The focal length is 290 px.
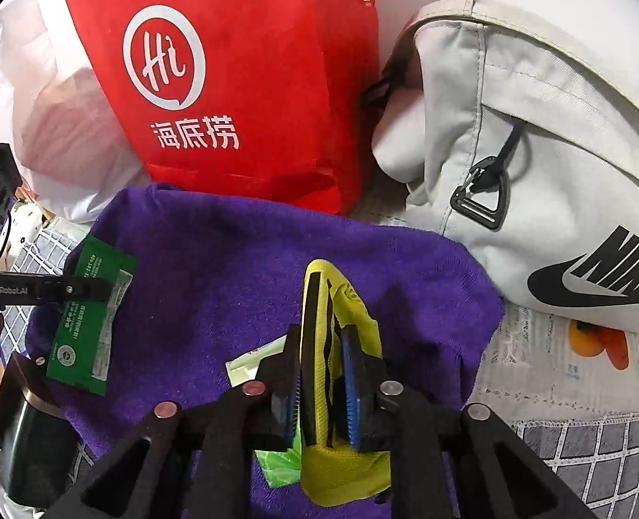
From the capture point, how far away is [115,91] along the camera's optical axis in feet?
0.560

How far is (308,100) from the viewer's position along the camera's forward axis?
0.464 ft

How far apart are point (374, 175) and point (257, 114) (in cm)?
12.4

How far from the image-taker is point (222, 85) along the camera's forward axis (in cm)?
14.4

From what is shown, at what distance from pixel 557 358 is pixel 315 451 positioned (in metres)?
0.185

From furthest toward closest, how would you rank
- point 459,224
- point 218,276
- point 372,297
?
point 218,276, point 372,297, point 459,224

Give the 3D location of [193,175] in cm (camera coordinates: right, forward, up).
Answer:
(-11.1, 22.7, 7.4)

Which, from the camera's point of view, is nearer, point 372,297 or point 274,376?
point 274,376

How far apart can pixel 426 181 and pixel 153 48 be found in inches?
8.06

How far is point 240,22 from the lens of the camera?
0.354 feet

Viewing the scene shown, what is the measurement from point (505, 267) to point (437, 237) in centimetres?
4.8

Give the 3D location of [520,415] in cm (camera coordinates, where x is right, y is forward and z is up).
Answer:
(12.6, 12.7, -9.8)

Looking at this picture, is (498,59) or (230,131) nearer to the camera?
(498,59)

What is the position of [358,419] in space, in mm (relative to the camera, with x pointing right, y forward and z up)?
(11, 68, -43)

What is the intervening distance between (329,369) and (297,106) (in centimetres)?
13.6

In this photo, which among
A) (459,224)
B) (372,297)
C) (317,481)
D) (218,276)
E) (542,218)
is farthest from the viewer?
(218,276)

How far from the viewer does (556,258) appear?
0.400 feet

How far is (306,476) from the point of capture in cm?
7.7

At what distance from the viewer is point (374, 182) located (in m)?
0.249

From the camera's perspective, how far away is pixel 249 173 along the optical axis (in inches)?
7.89

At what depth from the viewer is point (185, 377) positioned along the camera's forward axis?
166 millimetres

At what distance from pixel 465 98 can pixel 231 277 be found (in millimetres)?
196

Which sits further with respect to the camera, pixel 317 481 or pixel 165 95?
pixel 165 95
